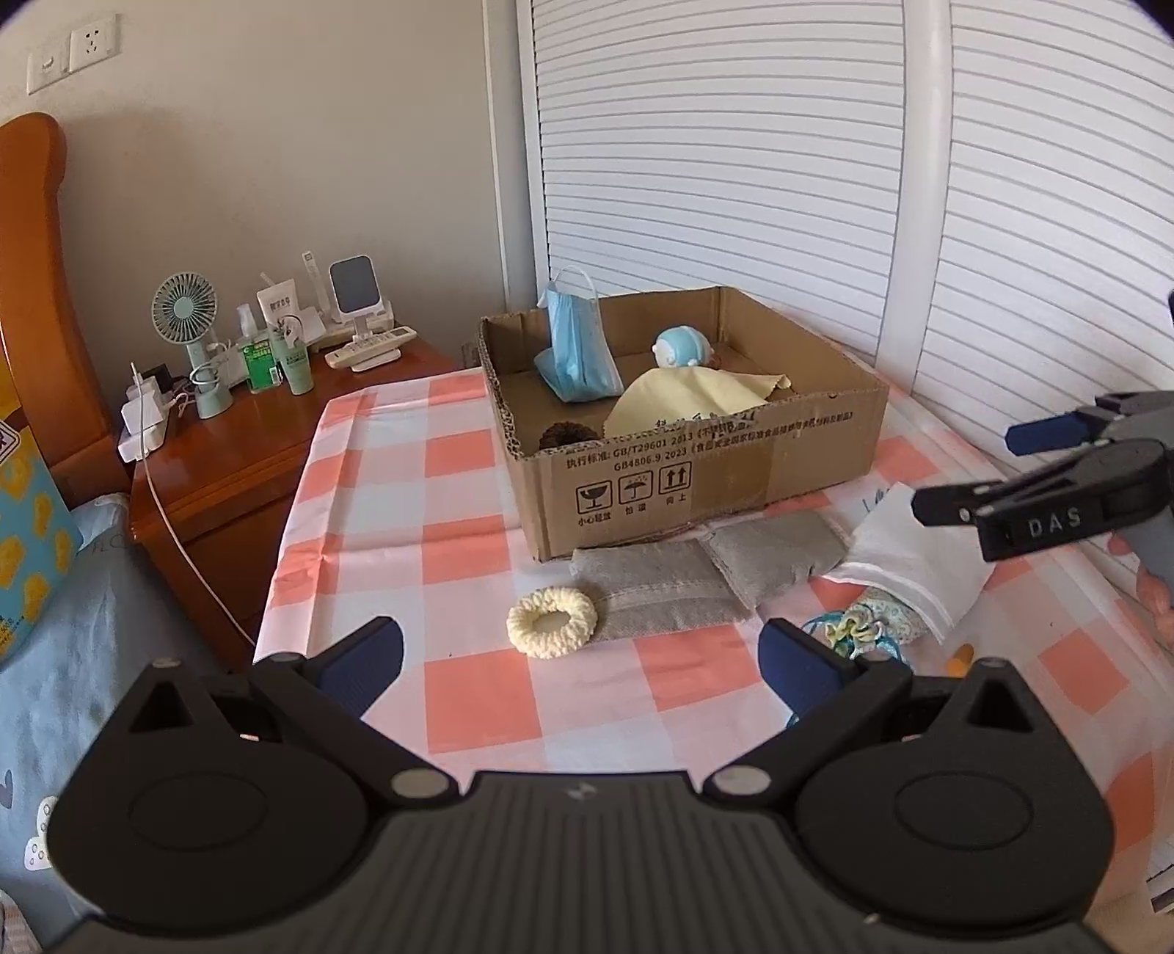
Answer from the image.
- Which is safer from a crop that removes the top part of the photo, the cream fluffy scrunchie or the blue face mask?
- The cream fluffy scrunchie
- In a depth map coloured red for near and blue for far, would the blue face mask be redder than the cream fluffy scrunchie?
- No
